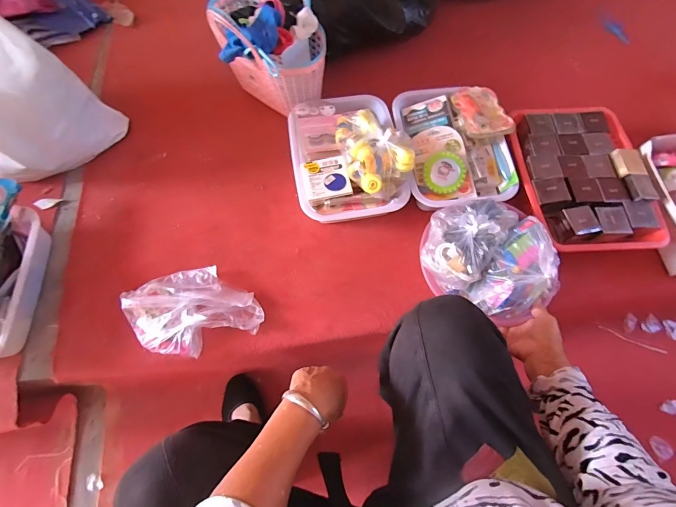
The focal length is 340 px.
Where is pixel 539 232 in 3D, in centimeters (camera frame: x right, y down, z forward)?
(33.4, -3.5, 55.7)

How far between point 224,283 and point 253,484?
39.8 cm

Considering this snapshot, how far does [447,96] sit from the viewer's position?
71.3 cm

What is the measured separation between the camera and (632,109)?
104.8cm

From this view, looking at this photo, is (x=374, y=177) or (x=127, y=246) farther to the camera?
(x=127, y=246)

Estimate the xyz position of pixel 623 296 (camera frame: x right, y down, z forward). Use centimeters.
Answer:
(70.1, 10.6, 82.5)

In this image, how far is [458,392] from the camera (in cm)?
36.7

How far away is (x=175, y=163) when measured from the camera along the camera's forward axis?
0.76 meters

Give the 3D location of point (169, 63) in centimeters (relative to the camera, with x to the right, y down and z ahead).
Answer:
(-43.2, -48.7, 86.0)

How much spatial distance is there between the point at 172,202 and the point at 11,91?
1.057 feet

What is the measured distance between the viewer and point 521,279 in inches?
21.19

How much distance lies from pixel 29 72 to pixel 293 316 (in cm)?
68.0

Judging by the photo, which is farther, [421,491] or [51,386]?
[51,386]

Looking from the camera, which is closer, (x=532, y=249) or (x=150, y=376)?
(x=532, y=249)

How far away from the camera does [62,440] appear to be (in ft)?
2.38

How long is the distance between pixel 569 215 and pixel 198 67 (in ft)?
2.95

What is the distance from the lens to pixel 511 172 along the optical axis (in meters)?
0.65

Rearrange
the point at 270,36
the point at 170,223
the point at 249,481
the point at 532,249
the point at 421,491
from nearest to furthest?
1. the point at 249,481
2. the point at 421,491
3. the point at 532,249
4. the point at 270,36
5. the point at 170,223

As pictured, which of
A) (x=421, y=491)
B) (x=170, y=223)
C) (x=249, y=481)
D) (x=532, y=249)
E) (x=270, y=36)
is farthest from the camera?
(x=170, y=223)

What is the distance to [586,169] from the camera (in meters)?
0.65

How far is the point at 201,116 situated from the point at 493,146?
65.8 centimetres

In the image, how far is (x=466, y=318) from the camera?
39.7cm

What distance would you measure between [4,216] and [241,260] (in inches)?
17.24
